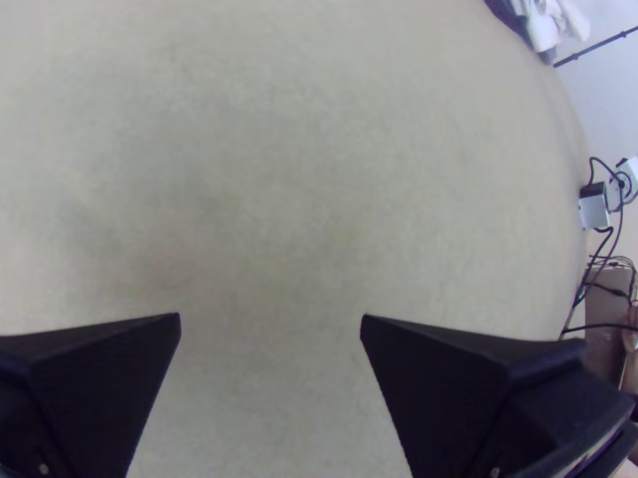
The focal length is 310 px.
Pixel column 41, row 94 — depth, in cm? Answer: 11 cm
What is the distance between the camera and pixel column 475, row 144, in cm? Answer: 25 cm
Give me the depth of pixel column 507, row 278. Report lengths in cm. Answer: 25 cm
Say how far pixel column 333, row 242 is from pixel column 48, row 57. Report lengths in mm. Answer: 223 mm
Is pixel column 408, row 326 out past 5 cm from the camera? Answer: Yes
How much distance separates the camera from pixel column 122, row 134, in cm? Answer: 13 cm
